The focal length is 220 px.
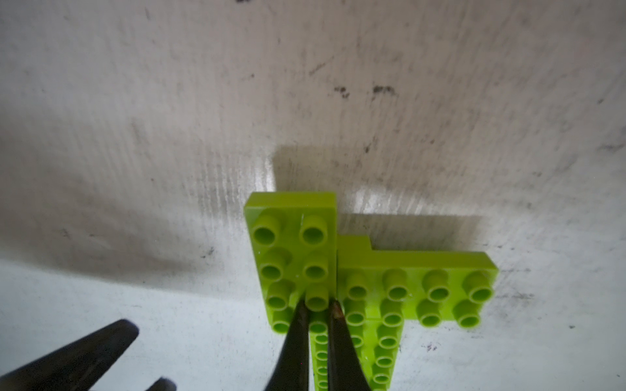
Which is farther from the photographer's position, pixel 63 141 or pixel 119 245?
pixel 119 245

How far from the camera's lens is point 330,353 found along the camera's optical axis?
0.075 m

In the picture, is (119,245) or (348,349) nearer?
(348,349)

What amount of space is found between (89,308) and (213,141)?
0.141 m

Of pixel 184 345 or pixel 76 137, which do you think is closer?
pixel 76 137

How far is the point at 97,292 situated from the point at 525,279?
0.244 m

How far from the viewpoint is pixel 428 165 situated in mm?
92

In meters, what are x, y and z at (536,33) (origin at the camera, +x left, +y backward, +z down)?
(-0.072, -0.072, -0.048)

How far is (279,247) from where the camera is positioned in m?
0.081

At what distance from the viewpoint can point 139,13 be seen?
2.81 inches

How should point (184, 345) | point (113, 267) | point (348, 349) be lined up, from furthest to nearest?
point (184, 345) > point (113, 267) > point (348, 349)

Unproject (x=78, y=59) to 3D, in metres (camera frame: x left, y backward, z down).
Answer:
(0.085, -0.077, -0.043)

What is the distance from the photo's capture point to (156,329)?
0.476 feet

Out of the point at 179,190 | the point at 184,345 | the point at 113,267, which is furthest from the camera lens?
the point at 184,345

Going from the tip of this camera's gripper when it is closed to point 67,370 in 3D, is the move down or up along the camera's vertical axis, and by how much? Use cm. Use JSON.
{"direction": "down", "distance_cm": 2.7}

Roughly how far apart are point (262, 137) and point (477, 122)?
0.084 meters

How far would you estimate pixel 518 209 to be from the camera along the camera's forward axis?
0.329 ft

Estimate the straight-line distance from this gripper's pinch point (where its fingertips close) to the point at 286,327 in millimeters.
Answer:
18

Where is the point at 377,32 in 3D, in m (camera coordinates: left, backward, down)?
(-0.019, -0.073, -0.049)

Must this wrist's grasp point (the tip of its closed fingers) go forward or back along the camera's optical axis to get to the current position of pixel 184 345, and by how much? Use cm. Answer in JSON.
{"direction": "forward", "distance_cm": 5.7}

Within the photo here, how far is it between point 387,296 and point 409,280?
12 mm

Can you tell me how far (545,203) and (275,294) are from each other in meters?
0.124

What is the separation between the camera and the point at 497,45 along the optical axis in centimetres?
7.3

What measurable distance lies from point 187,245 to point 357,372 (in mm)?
96

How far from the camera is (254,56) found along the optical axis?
3.00 inches

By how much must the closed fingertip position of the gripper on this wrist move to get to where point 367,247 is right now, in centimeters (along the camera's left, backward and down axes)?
(-2.1, -0.3, -2.7)

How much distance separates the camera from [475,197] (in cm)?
9.8
